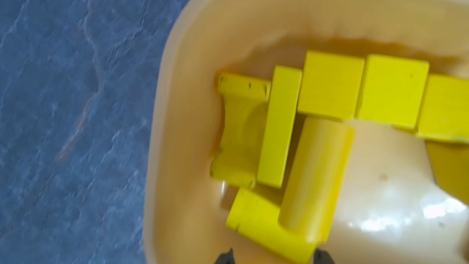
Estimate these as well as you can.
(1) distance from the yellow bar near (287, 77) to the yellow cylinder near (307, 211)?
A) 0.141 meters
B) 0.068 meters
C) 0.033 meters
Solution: B
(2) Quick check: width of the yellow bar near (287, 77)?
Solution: 0.015 meters
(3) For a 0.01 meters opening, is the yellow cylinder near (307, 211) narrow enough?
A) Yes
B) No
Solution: B
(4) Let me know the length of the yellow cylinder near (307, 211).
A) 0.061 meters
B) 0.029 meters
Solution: A
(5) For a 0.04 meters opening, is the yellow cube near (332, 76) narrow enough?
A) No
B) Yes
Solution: B
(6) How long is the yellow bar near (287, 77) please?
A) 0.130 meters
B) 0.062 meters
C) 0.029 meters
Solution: B
